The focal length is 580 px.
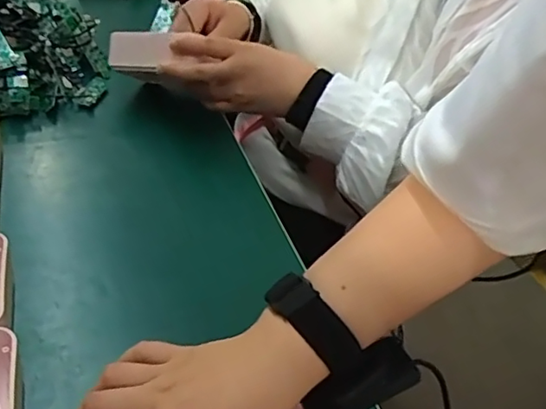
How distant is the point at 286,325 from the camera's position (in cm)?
31.6

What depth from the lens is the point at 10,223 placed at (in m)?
0.493

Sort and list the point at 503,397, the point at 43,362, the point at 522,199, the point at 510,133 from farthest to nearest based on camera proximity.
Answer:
the point at 503,397
the point at 43,362
the point at 522,199
the point at 510,133

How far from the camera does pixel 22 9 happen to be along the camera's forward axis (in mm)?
693

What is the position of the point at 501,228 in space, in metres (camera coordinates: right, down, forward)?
(0.115, 0.013, 0.307)

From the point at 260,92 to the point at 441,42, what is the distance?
19.1 cm

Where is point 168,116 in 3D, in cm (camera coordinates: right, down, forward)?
(-13.3, -11.1, 72.6)

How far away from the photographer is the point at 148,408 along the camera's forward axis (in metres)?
0.308

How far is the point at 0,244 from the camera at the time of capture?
1.412ft

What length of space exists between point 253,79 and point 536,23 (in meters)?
0.429

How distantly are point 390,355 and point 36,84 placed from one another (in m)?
0.540

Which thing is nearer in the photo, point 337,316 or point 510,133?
point 510,133

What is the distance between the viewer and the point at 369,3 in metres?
0.665

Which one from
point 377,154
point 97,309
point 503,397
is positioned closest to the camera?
point 97,309

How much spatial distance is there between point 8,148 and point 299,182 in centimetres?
37.5

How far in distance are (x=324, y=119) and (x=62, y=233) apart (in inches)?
12.02

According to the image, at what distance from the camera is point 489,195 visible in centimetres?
29.4

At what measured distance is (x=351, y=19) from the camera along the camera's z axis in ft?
2.186

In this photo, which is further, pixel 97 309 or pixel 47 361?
pixel 97 309

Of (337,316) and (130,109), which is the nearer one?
(337,316)

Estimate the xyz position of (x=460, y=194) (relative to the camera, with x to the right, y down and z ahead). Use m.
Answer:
(0.092, -0.005, 0.298)

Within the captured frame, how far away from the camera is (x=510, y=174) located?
0.938 feet

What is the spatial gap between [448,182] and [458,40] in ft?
1.169
